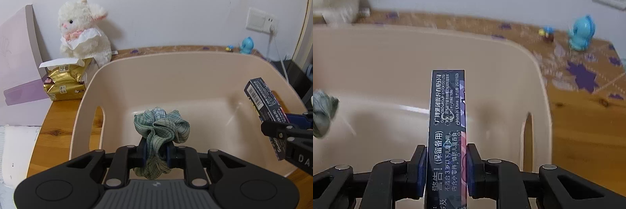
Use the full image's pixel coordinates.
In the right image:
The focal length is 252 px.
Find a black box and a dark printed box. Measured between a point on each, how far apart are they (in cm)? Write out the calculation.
Black box: at (446, 148), depth ~ 12.8 cm
Dark printed box: at (446, 126), depth ~ 13.7 cm
Offset in the image plane ~ 1.0 cm
Depth offset = 13.7 - 12.8 = 0.9 cm
Straight-line distance = sqrt(offset in the image plane**2 + depth offset**2) = sqrt(1.0**2 + 0.9**2) = 1.3 cm
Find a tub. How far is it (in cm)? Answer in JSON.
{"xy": [387, 52], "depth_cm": 28.6}
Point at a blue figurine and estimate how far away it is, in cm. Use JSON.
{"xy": [580, 32], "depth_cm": 43.4}
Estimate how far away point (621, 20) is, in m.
0.459
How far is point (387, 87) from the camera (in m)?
0.321
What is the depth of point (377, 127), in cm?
31.4
